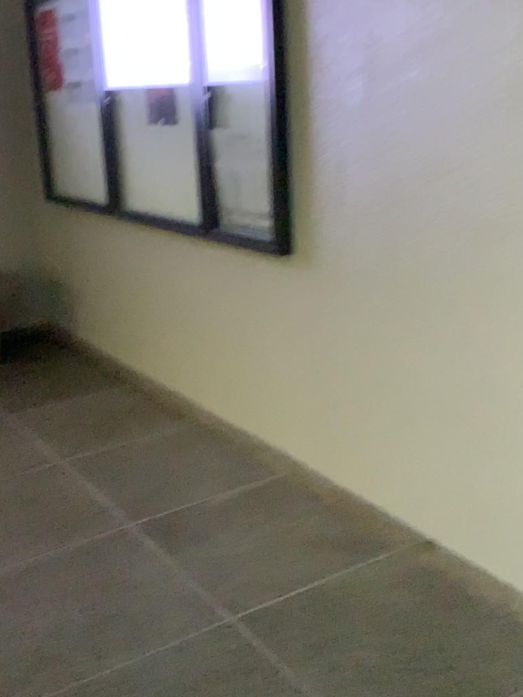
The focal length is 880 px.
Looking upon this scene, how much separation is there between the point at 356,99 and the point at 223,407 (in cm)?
160

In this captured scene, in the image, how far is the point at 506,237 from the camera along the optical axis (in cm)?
229

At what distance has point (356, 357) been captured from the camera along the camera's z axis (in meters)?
2.96

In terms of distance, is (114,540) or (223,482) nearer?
(114,540)

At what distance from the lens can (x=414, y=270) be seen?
2619mm

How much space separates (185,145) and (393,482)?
5.48 feet

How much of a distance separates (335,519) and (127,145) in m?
2.10

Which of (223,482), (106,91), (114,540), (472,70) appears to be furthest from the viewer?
(106,91)

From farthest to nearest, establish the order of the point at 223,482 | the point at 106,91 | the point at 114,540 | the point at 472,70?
the point at 106,91 > the point at 223,482 > the point at 114,540 > the point at 472,70

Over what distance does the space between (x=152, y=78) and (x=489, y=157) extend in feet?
6.46

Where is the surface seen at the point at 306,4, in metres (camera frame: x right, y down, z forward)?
(0.15, -1.12, 2.80)

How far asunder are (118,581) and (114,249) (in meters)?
2.19

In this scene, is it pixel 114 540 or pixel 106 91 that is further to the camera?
pixel 106 91

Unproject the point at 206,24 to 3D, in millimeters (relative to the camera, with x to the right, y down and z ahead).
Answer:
(-210, -1236, 3299)

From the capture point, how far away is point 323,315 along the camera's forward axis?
10.1 ft

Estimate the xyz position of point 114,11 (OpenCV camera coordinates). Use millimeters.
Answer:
(-678, -1552, 3980)

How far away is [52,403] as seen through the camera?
14.1ft

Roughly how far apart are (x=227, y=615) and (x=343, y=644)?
1.14 feet

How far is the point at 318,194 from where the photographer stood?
2964 millimetres

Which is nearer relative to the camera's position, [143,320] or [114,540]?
[114,540]

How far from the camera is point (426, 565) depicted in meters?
2.74

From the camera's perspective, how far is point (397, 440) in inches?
112

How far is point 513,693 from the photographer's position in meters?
2.18
